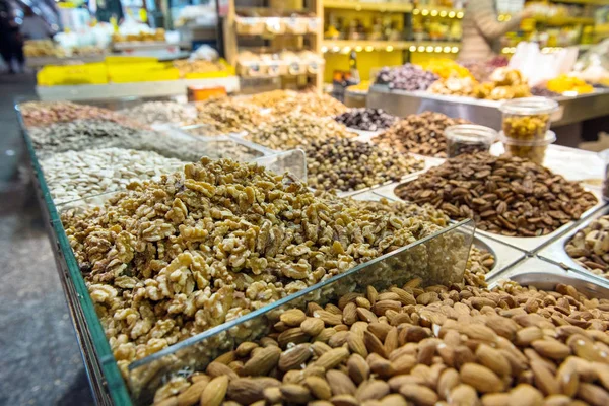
Question: Okay, and how long is the metal tray located at (513, 241) (centimeters)?
Answer: 31.6

Question: What is the maximum extent of the plastic lid located at (529, 106) (centimeters)?
Answer: 10.9

Question: Tell which is farther away: the metal tray located at (513, 241) or the plastic lid located at (529, 106).
Answer: plastic lid

Question: The plastic lid located at (529, 106) to the metal tray located at (513, 241), how far (centimeters)?
Answer: 39.9

